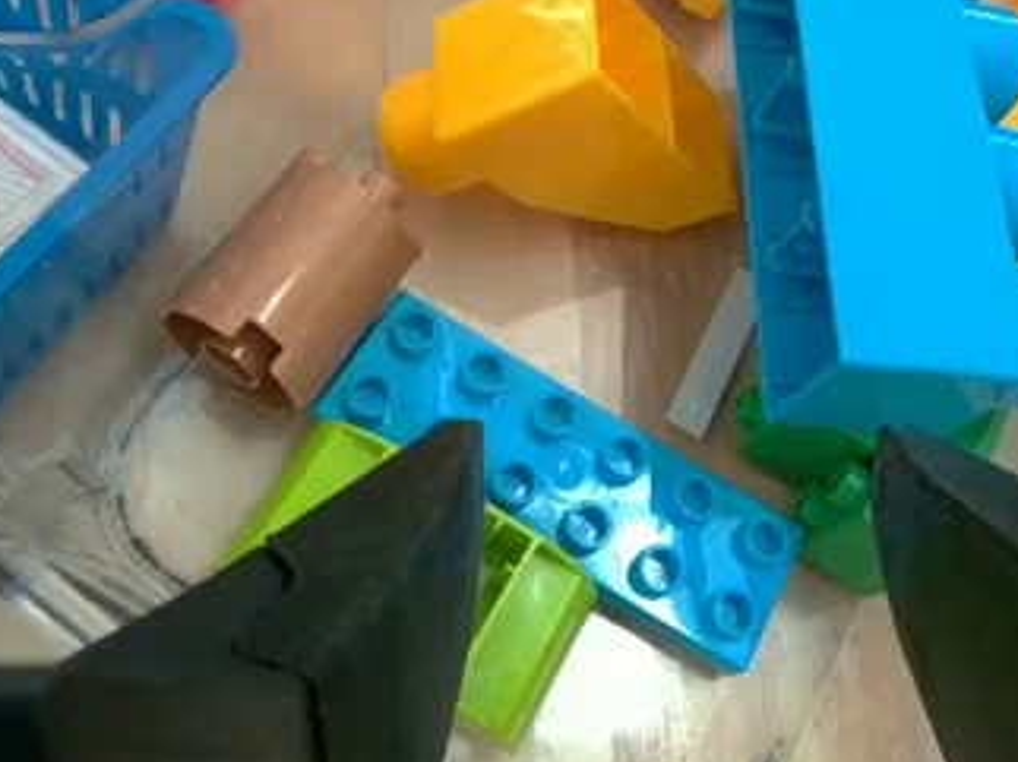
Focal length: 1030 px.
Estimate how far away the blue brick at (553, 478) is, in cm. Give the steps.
Physical span ≈ 9.5 cm
Opposite edges: (351, 357), (769, 607)
Apparent span = √((769 - 351)² + (607 - 357)²) = 487 px
Distance = focal length · physical span / apparent span = 1030 · 9.5 / 487 = 20.1 cm
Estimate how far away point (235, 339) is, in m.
0.183
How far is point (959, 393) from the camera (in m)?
0.175
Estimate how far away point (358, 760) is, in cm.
6.7
